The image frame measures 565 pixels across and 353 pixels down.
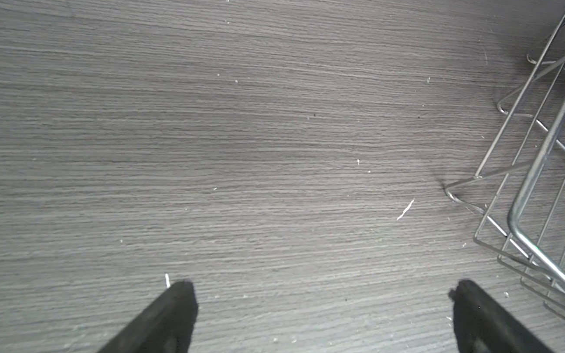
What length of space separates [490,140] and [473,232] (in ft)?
0.293

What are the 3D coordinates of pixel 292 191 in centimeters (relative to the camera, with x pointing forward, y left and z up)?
(23.5, -1.0, -1.0)

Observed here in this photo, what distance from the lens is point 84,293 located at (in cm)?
21.2

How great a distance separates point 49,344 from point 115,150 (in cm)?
11.1

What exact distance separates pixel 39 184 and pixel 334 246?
8.05 inches

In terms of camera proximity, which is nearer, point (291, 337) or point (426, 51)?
point (291, 337)

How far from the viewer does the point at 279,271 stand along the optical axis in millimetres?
227

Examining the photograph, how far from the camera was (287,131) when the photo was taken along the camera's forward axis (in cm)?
24.1

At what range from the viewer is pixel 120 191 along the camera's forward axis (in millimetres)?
220

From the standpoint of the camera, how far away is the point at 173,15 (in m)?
0.237

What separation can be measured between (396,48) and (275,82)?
130 mm

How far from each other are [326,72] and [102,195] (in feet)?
0.624

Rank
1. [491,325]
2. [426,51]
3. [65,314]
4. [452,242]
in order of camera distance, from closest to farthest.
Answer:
[491,325] < [65,314] < [452,242] < [426,51]

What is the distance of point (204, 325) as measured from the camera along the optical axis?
217mm

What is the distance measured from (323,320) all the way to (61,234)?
0.599 ft

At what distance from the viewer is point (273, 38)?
0.821ft

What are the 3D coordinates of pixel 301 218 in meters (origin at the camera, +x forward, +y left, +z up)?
(0.234, -0.017, -0.029)

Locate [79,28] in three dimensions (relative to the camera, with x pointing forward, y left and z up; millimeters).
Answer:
(227, 149, 104)

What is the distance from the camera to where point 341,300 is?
230 millimetres

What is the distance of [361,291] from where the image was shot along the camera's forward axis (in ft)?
0.764

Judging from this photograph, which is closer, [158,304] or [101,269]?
[158,304]

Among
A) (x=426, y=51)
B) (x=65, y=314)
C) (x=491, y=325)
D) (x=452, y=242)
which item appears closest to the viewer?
(x=491, y=325)

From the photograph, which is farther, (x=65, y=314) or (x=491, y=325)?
(x=65, y=314)
